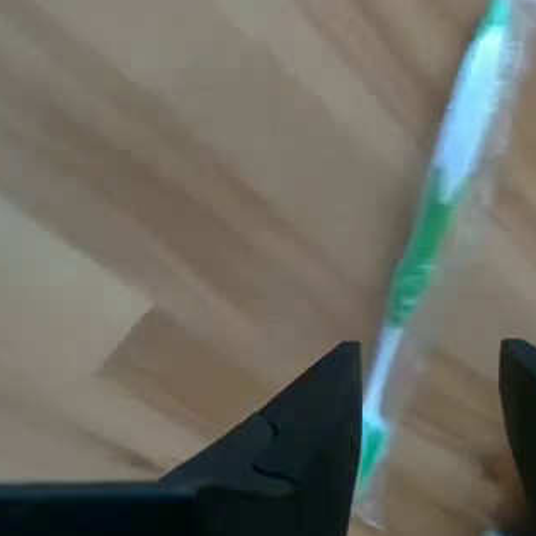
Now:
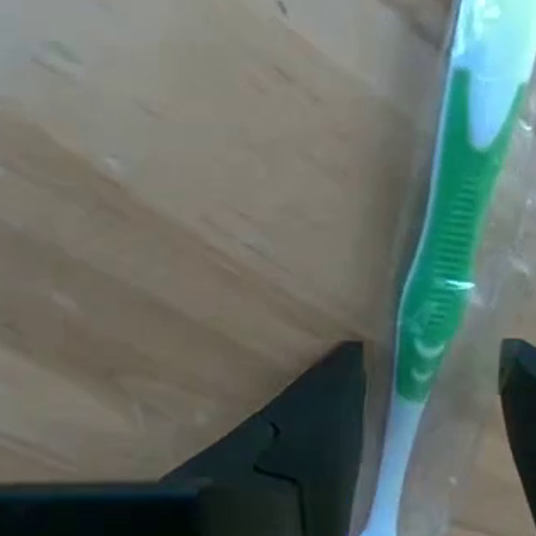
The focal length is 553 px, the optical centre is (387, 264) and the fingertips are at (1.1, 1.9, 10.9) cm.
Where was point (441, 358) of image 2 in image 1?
[413, 306]
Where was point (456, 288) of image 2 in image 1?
[426, 268]
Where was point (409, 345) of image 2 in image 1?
[397, 296]
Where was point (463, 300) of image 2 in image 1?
[429, 274]
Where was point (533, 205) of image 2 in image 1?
[463, 231]
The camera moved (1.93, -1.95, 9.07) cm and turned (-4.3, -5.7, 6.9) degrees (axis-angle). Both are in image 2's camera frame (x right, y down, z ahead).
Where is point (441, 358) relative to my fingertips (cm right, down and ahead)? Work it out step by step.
Same point in image 1: (413, 306)
Lens distortion: small
Corrected for the turn = (413, 306) rotated by (4.3, 5.7, -6.9) degrees = (471, 258)
Parallax in y = 258 - 358 = -100 px
Pixels from centre = 258 - 264 = -6 px
Depth = (focal length * move down - pixels from centre * move ahead) / parallax = (553 * (-1.95) - (-6) * 9.07) / (-100) = (-1078.35 - (-54.42)) / (-100) = -1023.93 / (-100) = 10.2 cm
Right of the camera = (x - centre x) * depth / focal length = (441 - 387) * 10.2 / 553 = 1.0 cm
Down from the camera = (y - centre y) * depth / focal length = (358 - 264) * 10.2 / 553 = 1.7 cm
Offset = (right, down, depth) - fingertips = (1.0, 1.7, 10.2) - (1.1, 1.9, 10.9) = (-0.1, -0.2, -0.7) cm
If I closed now, would that point be between the fingertips? yes
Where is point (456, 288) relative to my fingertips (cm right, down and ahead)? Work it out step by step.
Same point in image 1: (426, 268)
Lens distortion: small
Corrected for the turn = (426, 268) rotated by (4.3, 5.7, -6.9) degrees = (480, 218)
Parallax in y = 218 - 288 = -70 px
Pixels from centre = 218 - 264 = -46 px
Depth = (focal length * move down - pixels from centre * move ahead) / parallax = (553 * (-1.95) - (-46) * 9.07) / (-70) = (-1078.35 - (-417.22)) / (-70) = -661.13 / (-70) = 9.4 cm
Right of the camera = (x - centre x) * depth / focal length = (456 - 387) * 9.4 / 553 = 1.2 cm
Down from the camera = (y - centre y) * depth / focal length = (288 - 264) * 9.4 / 553 = 0.4 cm
Offset = (right, down, depth) - fingertips = (1.2, 0.4, 9.4) - (1.1, 1.9, 10.9) = (0.1, -1.5, -1.5) cm
If I closed now, would that point be between the fingertips? no
